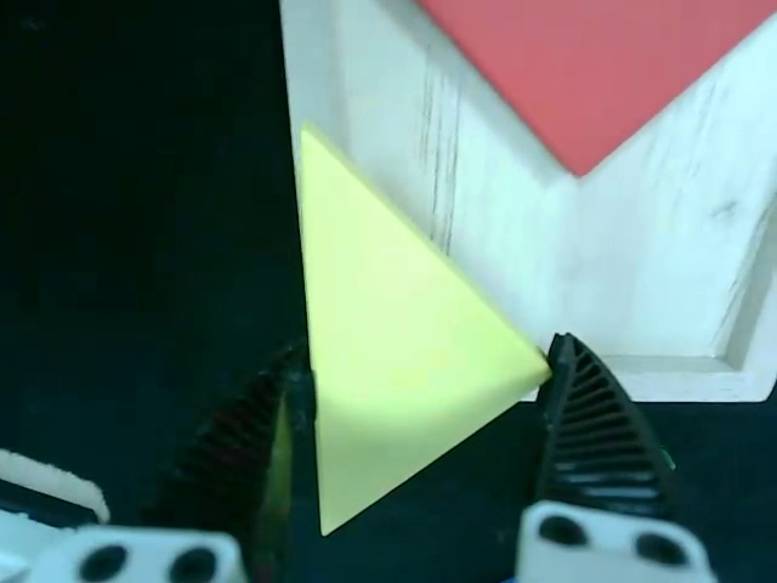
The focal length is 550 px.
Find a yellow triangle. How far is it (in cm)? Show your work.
Position in the image: (378, 305)
Opposite edges: (308, 329), (501, 315)
Apparent span = √((501 − 308)² + (329 − 315)²) = 194 px
Physical span ≈ 4.0 cm
Depth = focal length × physical span ÷ apparent span = 550 × 4.0 ÷ 194 = 11.3 cm
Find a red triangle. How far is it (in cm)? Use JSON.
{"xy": [583, 62], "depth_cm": 11.1}
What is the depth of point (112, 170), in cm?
12.7
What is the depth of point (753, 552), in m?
0.190
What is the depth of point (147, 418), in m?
0.161
